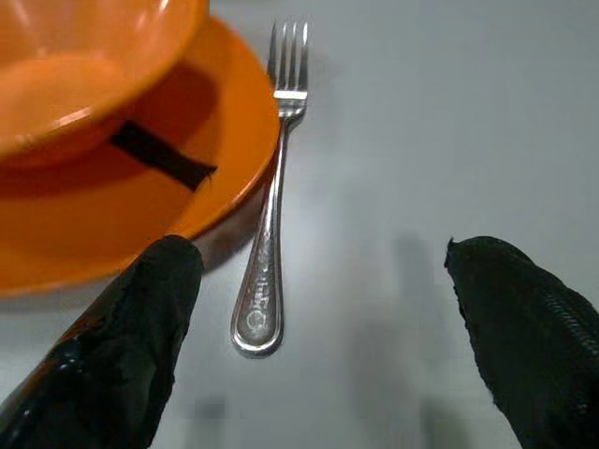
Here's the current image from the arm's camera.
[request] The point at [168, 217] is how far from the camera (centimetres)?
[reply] 15.8
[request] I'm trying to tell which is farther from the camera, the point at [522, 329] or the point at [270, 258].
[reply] point at [270, 258]
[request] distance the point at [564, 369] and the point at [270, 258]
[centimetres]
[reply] 10.4
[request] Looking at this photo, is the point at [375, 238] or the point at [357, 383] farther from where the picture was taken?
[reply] point at [375, 238]
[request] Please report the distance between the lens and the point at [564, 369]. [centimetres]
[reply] 6.0
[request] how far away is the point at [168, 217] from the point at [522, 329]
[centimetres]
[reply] 13.2
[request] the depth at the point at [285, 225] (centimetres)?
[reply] 16.6
